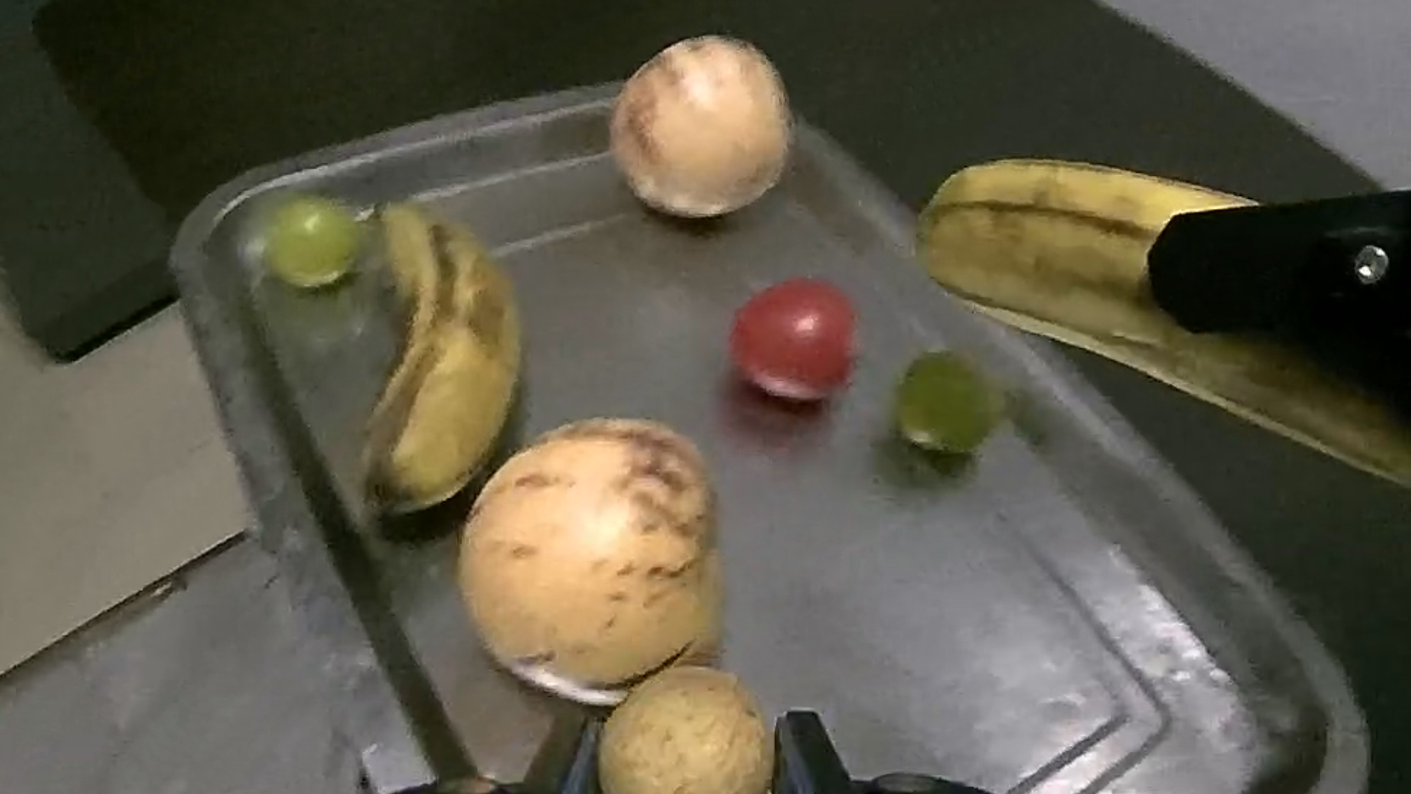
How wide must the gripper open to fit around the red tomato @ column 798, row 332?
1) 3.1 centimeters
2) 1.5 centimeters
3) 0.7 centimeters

1

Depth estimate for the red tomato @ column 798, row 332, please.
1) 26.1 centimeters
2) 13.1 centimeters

1

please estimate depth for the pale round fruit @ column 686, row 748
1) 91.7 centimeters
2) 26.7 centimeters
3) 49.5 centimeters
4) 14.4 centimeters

4

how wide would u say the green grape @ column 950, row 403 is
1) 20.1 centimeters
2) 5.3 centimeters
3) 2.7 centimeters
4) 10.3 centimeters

3

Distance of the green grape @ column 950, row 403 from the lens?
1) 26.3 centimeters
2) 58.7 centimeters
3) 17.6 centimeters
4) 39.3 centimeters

1

